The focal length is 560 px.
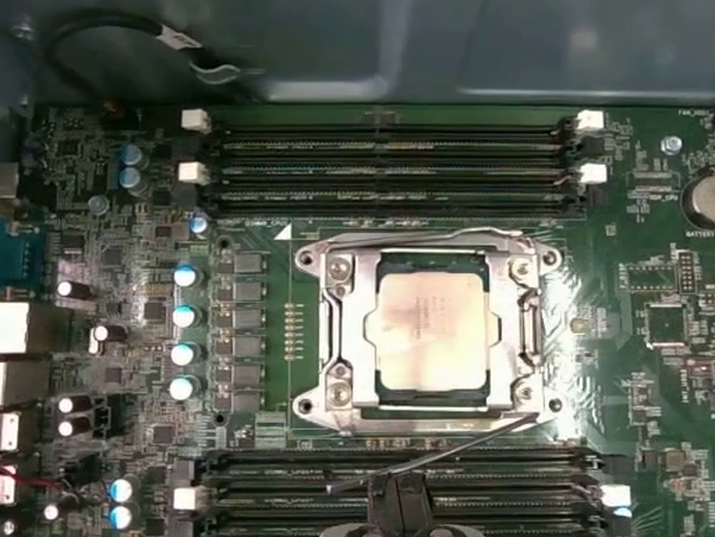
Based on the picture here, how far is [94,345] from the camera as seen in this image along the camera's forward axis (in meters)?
0.205

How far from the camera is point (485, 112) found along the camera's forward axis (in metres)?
0.221

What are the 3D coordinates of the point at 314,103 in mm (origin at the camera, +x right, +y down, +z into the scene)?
(-17, -66, 225)

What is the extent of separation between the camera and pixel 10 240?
0.205 m

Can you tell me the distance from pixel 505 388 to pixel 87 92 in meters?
0.185

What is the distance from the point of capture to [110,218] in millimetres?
216

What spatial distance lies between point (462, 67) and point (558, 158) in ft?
0.172

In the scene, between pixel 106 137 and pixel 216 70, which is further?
pixel 106 137

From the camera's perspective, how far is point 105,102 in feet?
0.676

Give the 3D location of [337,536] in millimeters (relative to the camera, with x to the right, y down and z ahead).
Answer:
(-4, 55, 113)

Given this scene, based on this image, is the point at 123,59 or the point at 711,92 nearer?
the point at 123,59

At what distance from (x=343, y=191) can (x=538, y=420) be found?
0.375 ft

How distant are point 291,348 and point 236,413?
32 millimetres

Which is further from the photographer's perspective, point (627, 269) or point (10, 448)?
point (627, 269)

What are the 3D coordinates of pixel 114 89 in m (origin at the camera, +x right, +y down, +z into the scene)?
(-0.091, -0.067, 0.208)

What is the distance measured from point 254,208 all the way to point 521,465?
0.456 ft

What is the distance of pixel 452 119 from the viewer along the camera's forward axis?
0.220 metres

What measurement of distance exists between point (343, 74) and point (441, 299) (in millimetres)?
91

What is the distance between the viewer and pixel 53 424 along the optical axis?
20.4 cm

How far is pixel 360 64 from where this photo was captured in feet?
0.659

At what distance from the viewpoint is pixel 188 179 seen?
0.655 feet
